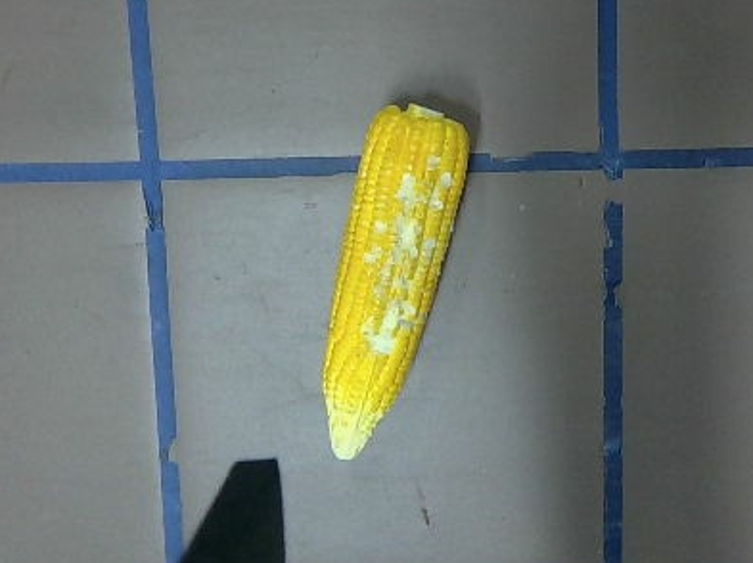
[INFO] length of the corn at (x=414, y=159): 18 cm
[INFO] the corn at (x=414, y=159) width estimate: 5 cm
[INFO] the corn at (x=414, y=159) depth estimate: 41 cm
